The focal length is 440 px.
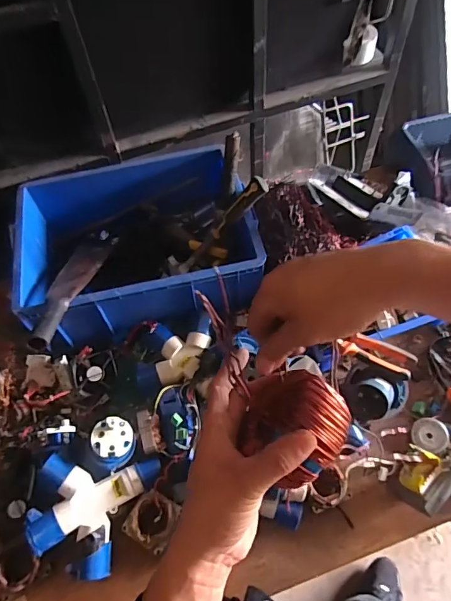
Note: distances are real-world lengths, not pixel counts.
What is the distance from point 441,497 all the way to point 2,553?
0.728 metres

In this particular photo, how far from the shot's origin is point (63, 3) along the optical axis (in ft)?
2.466

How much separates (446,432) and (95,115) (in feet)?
3.100

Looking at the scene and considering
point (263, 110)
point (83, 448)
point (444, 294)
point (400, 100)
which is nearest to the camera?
point (444, 294)

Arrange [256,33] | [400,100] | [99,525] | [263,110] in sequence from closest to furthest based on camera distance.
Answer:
1. [99,525]
2. [256,33]
3. [263,110]
4. [400,100]

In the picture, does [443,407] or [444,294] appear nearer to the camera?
[444,294]

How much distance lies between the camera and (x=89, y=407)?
2.823 feet

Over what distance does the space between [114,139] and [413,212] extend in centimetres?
71.6

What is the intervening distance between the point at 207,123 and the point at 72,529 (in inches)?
35.74

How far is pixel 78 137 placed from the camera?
0.964 m

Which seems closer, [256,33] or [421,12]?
[256,33]

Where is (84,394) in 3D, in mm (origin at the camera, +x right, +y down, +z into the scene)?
(-280, 185, 859)

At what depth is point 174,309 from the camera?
2.817ft

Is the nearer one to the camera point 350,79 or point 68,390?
point 68,390

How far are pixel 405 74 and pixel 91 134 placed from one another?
1.474m

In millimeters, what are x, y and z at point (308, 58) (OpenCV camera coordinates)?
(201, -586, 1061)

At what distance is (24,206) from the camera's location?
3.065 feet

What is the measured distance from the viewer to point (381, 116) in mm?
1240

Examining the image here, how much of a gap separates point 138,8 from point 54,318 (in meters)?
0.613

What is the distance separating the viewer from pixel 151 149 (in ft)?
3.469

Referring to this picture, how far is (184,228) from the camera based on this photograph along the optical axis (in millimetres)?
1063

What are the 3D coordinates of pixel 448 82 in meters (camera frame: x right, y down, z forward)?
(0.866, -0.848, 1.711)

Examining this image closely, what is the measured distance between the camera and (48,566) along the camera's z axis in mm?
702
